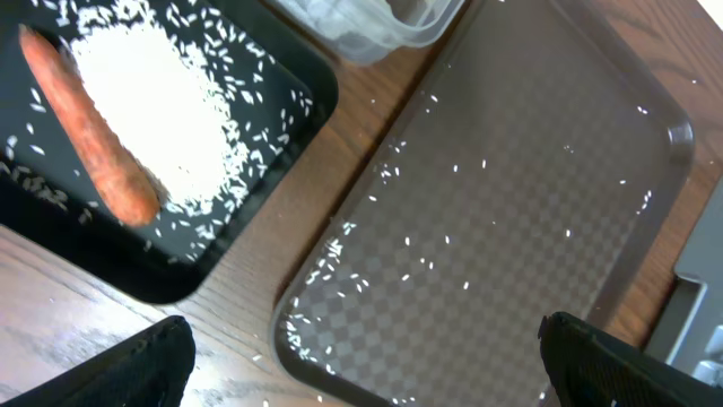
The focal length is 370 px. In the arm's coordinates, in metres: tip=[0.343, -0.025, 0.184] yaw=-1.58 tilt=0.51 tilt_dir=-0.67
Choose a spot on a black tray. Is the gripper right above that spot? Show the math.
Black tray: at (538, 143)
Going straight down, the gripper lands at: (280, 233)
Gap right in the image ≈ 0.234 m
Gap up in the image ≈ 0.077 m
Image right, in the arm's axes = (cos(yaw), sin(yaw)) = (cos(-1.58), sin(-1.58)) = (-0.009, -1.000)
Image up, in the arm's axes = (-sin(yaw), cos(yaw)) = (1.000, -0.009)
Move = gap right × image right + gap up × image up = 0.234 × (-0.009, -1.000) + 0.077 × (1.000, -0.009) = (0.075, -0.235) m
New position = tip + move = (0.343, -0.025) + (0.075, -0.235) = (0.418, -0.260) m
Distance to move = √(0.075² + (-0.235)²) = 0.247 m
Lined up (within 0.02 m)? 0.247 ≥ 0.02, so no
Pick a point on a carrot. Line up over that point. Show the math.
Carrot: at (121, 182)
Going straight down, the gripper lands at: (280, 233)
Gap right in the image ≈ -0.097 m
Gap up in the image ≈ 0.038 m
Image right, in the arm's axes = (cos(yaw), sin(yaw)) = (cos(-1.58), sin(-1.58)) = (-0.009, -1.000)
Image up, in the arm's axes = (-sin(yaw), cos(yaw)) = (1.000, -0.009)
Move = gap right × image right + gap up × image up = -0.097 × (-0.009, -1.000) + 0.038 × (1.000, -0.009) = (0.039, 0.097) m
New position = tip + move = (0.343, -0.025) + (0.039, 0.097) = (0.382, 0.072) m
Distance to move = √(0.039² + 0.097²) = 0.105 m
Lined up before moving (within 0.02 m)? 0.105 ≥ 0.02, so no
